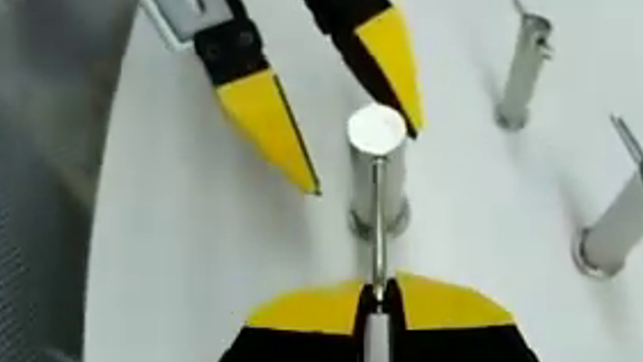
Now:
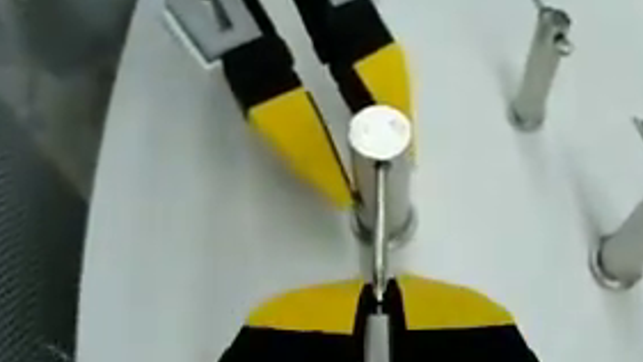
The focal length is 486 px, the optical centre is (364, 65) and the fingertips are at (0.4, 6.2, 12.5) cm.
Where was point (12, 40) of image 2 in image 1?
[12, 41]
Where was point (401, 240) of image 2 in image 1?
[394, 233]
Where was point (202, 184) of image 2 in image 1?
[201, 186]
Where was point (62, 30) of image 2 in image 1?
[62, 33]
